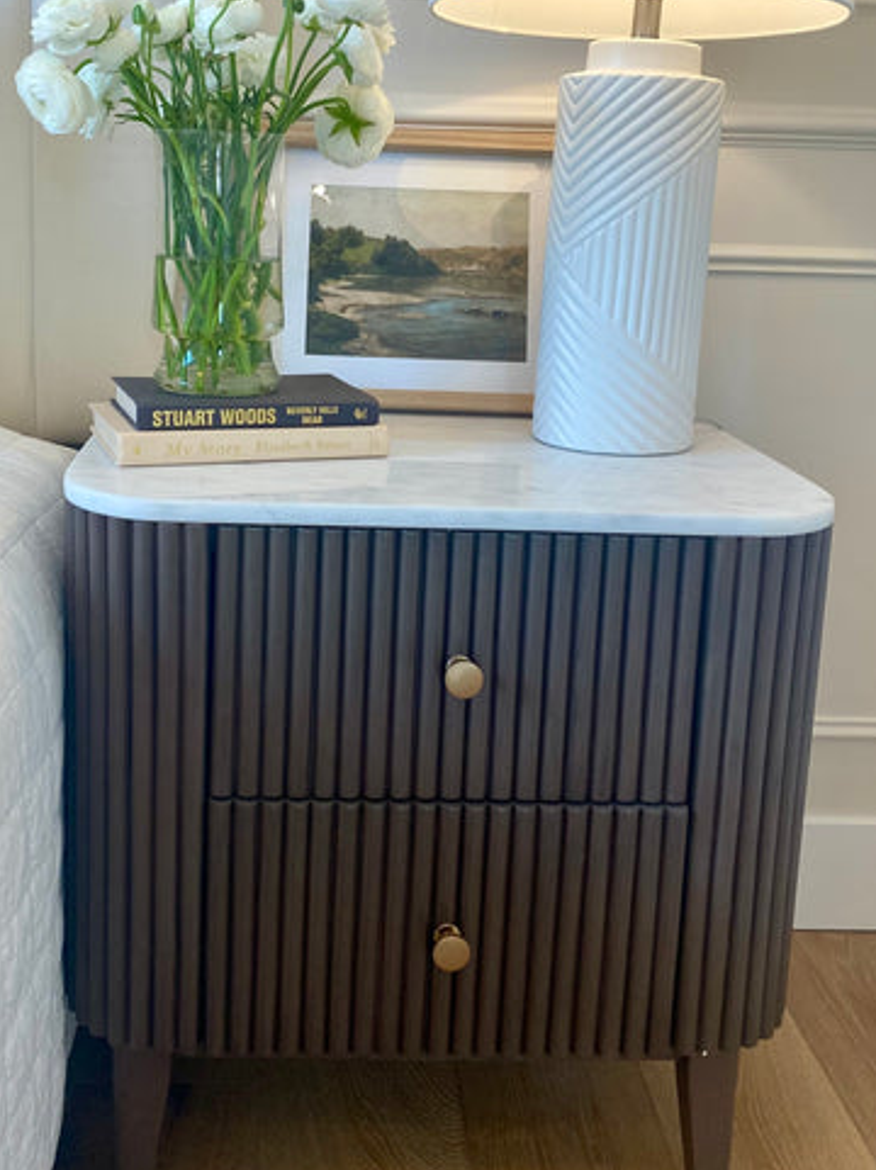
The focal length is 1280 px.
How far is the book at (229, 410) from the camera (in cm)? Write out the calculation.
Edges: (112, 404), (377, 402)
Physical size ≈ 23.2 cm
Apparent size = √((377 - 112)² + (404 - 402)²) = 265 px
Distance from the camera = focal length × physical size / apparent size = 1280 × 23.2 / 265 = 112.1 cm
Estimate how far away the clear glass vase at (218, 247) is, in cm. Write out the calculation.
Edges: (218, 131), (218, 396)
Physical size ≈ 24.0 cm
Apparent size = 396 - 131 = 265 px
Distance from the camera = focal length × physical size / apparent size = 1280 × 24.0 / 265 = 115.9 cm
